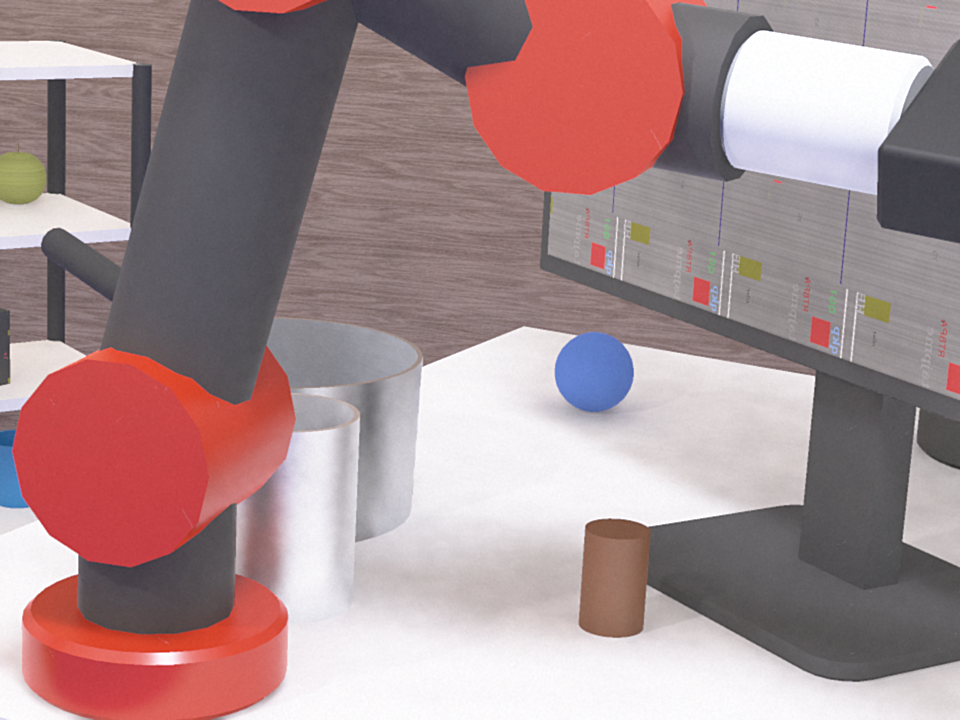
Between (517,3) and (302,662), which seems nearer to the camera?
(517,3)

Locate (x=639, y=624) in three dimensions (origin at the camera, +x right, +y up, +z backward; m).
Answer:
(0.083, -0.137, -1.103)

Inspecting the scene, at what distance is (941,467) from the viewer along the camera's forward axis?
1.427m

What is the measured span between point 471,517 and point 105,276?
296mm

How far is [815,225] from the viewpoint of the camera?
1149 mm

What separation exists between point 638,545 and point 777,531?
18.4cm

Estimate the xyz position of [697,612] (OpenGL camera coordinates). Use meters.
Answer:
(0.116, -0.135, -1.138)

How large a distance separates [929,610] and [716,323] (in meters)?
0.210

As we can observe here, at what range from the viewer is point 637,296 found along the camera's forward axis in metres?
1.295

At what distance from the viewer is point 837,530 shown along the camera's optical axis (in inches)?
46.09

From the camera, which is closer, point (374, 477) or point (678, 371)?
point (374, 477)

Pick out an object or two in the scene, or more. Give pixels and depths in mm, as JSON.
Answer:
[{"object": "cylinder", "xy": [614, 577], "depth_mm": 1089}]

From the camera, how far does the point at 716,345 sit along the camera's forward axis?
3.543 m

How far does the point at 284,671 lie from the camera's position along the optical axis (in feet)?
3.320

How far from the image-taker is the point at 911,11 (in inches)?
42.21

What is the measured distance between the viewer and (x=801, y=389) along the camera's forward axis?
1.609 m

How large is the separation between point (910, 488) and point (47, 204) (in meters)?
1.267

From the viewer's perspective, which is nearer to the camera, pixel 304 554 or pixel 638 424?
pixel 304 554
